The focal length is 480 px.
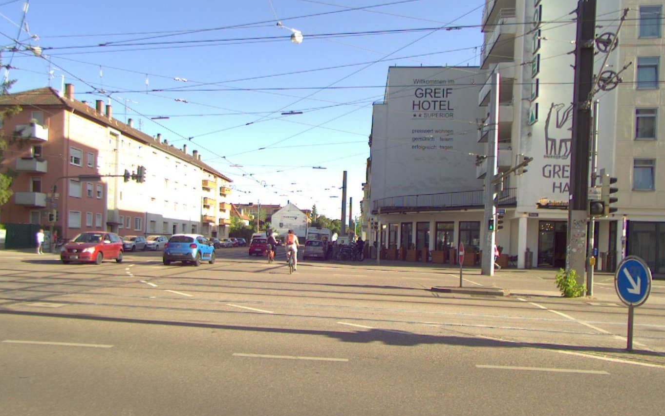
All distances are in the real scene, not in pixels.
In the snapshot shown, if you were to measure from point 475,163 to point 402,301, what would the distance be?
30.4 meters

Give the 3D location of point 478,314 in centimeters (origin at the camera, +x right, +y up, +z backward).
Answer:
(271, -192, -907)

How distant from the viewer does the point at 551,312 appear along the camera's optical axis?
985 cm

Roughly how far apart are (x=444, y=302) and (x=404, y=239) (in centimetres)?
3079

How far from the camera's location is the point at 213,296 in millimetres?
10060

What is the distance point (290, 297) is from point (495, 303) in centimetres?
453

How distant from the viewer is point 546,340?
22.5 feet

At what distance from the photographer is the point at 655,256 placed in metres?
29.9

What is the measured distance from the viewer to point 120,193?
51466 mm

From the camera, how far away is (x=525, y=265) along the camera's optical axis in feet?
92.5

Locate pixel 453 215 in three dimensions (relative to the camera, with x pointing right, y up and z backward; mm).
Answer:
(8980, -576, -36609)

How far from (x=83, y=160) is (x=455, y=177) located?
3404cm

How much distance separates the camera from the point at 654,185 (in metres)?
29.2

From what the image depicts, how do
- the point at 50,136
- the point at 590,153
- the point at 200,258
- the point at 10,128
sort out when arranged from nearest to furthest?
the point at 200,258 < the point at 590,153 < the point at 10,128 < the point at 50,136

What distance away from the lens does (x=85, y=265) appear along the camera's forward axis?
16727mm

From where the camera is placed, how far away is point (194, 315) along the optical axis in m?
7.78

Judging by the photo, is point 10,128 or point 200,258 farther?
point 10,128

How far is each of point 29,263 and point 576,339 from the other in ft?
56.8

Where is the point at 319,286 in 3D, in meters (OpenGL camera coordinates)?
(-0.37, -2.01, -12.73)

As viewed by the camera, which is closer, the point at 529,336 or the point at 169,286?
the point at 529,336

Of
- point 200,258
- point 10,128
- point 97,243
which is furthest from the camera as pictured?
point 10,128

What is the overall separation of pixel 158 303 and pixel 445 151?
3636 cm

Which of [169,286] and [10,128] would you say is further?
[10,128]
